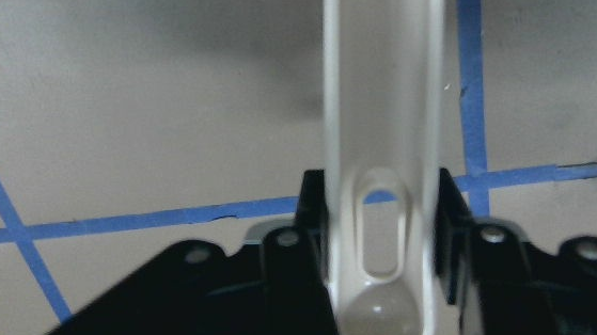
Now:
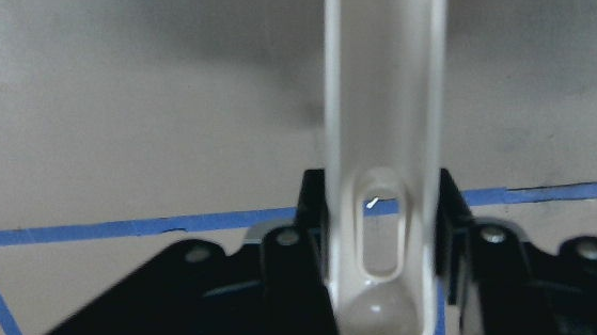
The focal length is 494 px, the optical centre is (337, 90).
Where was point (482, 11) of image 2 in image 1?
out of view
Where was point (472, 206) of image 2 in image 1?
[521, 184]
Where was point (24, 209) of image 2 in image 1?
[77, 201]
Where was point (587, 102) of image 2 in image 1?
out of view
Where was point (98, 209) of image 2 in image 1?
[150, 198]
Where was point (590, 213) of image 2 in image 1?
out of view
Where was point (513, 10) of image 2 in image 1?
out of view
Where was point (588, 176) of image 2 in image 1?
out of view
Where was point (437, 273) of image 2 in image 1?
on the gripper
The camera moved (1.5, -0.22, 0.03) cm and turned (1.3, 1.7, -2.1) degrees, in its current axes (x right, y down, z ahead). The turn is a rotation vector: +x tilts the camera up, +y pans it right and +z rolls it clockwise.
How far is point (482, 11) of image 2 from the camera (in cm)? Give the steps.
In image 1: out of view, so can't triangulate
Depth ≈ 20.6 cm
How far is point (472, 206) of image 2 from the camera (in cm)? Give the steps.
In image 1: (521, 184)
Lens distortion: small
Corrected for the turn = (521, 184) rotated by (-1.3, -1.7, 2.1) degrees = (502, 201)
Parallax in x = 502 − 472 = 30 px
Pixels from centre = 502 − 337 = 165 px
Depth = (focal length × move right − pixels from centre × move ahead) ÷ parallax = (494 × 1.5 − 165 × 0.03) ÷ 30 = (741 − 4.95) ÷ 30 = 736.05 ÷ 30 = 24.5 cm
